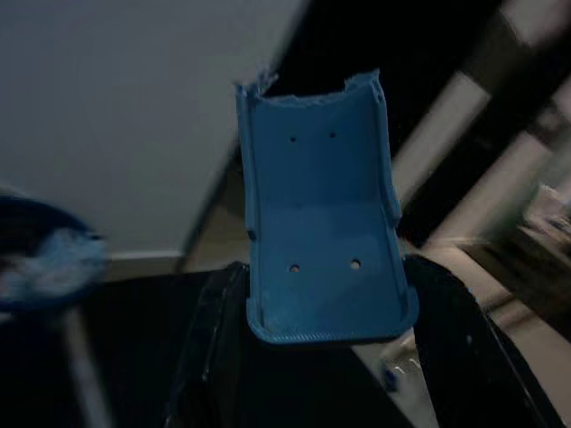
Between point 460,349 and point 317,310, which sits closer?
point 460,349

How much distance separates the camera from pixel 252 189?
123mm

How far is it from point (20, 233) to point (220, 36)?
61.8 cm

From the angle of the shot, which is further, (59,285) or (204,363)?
(59,285)

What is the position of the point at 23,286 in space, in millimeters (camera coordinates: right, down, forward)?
(-518, 144, 738)

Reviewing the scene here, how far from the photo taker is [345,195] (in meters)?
0.121

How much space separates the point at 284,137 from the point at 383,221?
44 mm

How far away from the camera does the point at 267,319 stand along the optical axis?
0.106 meters

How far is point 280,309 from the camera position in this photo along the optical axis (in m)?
0.106

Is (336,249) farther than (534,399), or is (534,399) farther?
(336,249)

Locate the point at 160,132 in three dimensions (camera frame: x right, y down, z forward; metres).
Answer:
(-0.310, -0.202, 0.924)

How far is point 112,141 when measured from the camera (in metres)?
0.872

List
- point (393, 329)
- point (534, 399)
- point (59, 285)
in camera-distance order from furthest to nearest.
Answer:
point (59, 285) > point (393, 329) > point (534, 399)

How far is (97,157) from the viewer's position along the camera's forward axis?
88.3 cm

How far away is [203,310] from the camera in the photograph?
3.24 inches

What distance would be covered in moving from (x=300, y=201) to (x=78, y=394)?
3.159 ft

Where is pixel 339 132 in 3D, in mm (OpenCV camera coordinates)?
(18, -27, 125)

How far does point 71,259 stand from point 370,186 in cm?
84.4

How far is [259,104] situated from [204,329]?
8.2 cm

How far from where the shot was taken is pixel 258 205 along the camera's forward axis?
124mm

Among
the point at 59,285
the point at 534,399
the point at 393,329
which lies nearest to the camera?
the point at 534,399

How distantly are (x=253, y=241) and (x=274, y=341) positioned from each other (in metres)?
0.032

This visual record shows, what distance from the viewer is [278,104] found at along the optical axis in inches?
5.11
